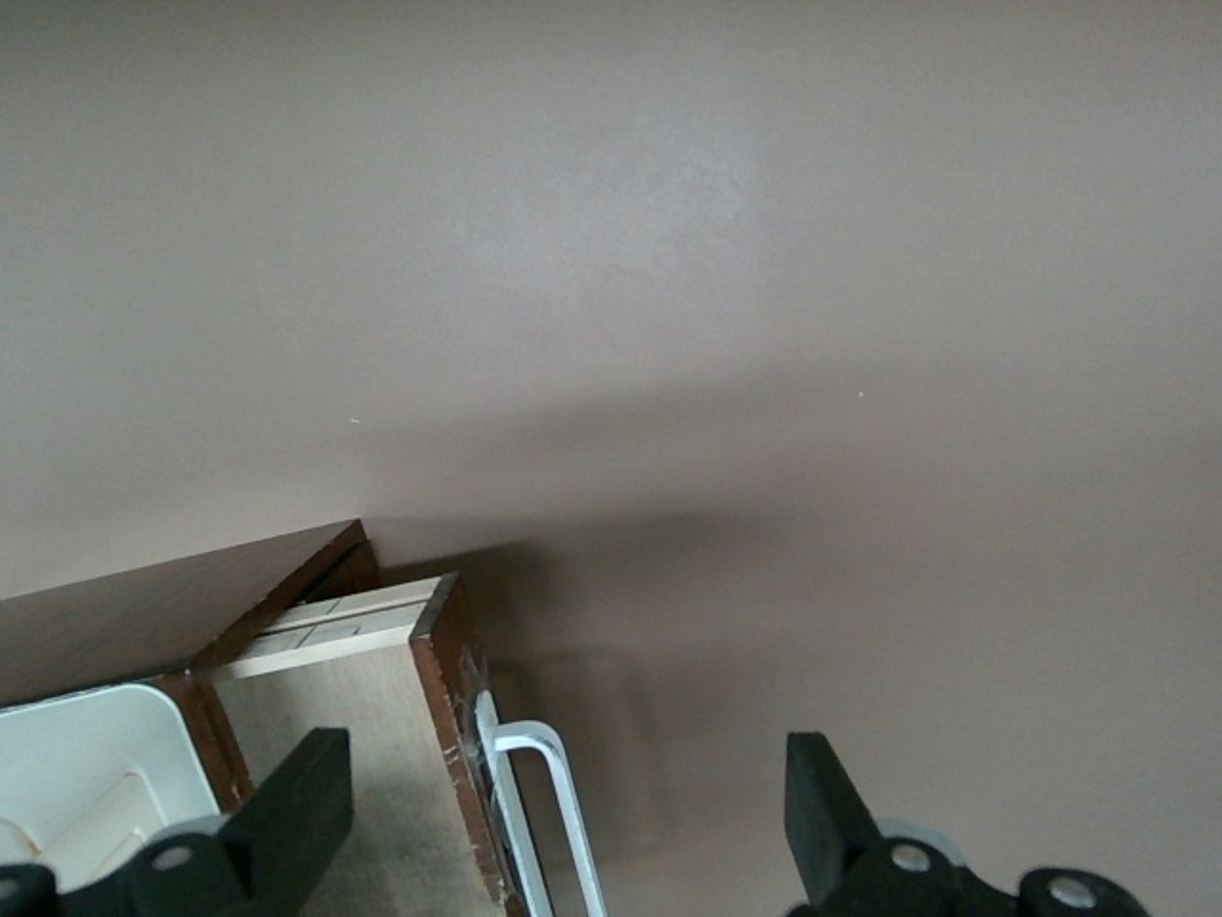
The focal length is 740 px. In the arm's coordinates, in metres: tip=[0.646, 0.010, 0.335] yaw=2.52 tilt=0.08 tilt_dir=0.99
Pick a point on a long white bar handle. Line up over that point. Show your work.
Long white bar handle: at (503, 736)
Spot straight below the gripper: (593, 423)
Error right in the image: about -0.044 m
Error up in the image: about -0.125 m
Image right, in the arm's axes = (cos(yaw), sin(yaw)) = (cos(2.52), sin(2.52)) = (-0.813, 0.582)
Image up, in the arm's axes = (-sin(yaw), cos(yaw)) = (-0.582, -0.813)
Move = error right * image right + error up * image up = -0.044 * (-0.813, 0.582) + (-0.125) * (-0.582, -0.813) = (0.109, 0.076) m
Goal = tip + move = (0.646, 0.010) + (0.109, 0.076) = (0.755, 0.086) m
Distance to move = sqrt(0.109^2 + 0.076^2) = 0.133 m
Lined up to begin with (within 0.02 m)? 0.133 >= 0.02, so no
